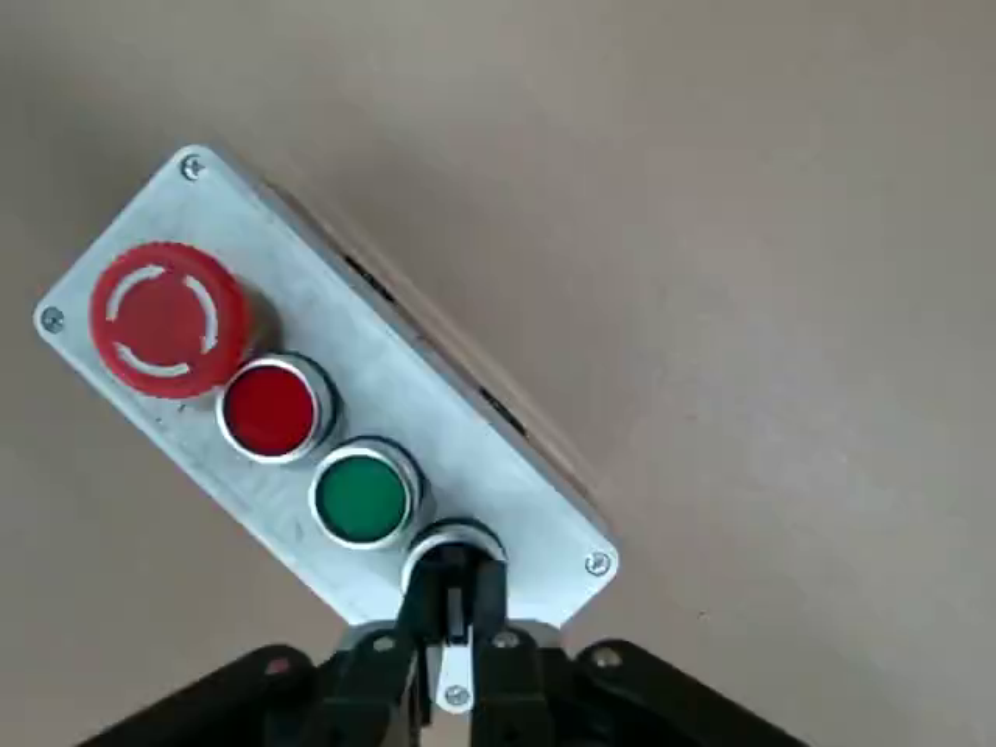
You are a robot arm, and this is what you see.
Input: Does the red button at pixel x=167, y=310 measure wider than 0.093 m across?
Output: No.
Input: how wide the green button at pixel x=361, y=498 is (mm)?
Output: 24
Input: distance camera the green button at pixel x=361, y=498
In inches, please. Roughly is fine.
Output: 6
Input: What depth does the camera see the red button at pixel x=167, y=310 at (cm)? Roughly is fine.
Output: 15
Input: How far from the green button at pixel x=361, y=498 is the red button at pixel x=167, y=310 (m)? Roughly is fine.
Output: 0.07
